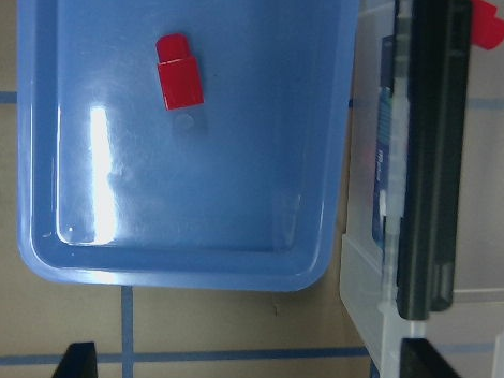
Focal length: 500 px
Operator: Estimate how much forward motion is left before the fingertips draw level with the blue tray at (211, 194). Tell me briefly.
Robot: Looks like 25.7 centimeters.
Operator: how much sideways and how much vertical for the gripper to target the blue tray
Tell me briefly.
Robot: Shift 1.0 centimeters left and 1.0 centimeters up.
